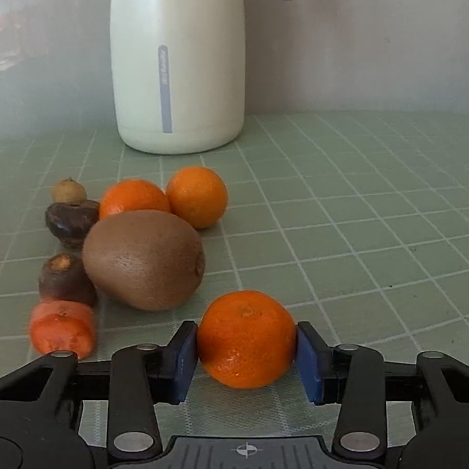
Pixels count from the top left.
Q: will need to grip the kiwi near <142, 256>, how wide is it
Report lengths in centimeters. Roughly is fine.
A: It's about 6 centimeters across.
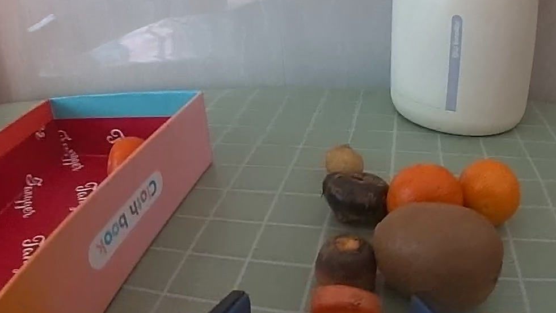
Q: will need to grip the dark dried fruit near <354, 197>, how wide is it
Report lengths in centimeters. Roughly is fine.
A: It's about 3 centimeters across.
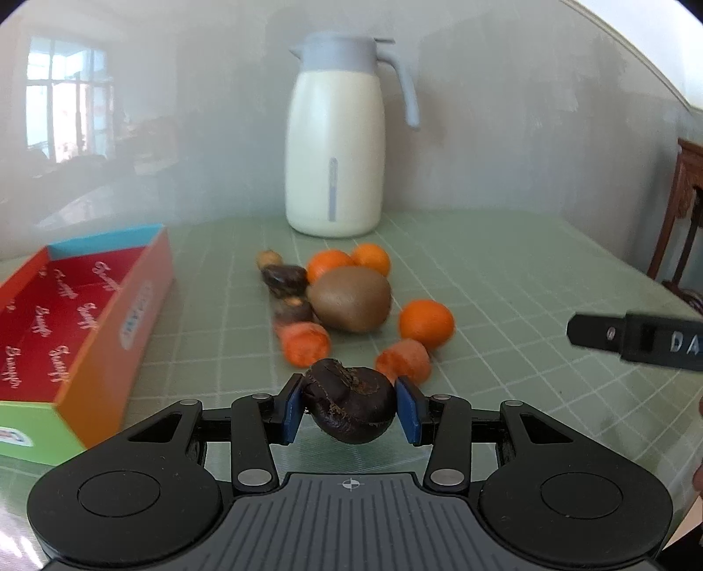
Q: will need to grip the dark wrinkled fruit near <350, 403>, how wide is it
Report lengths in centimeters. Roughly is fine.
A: It's about 4 centimeters across.
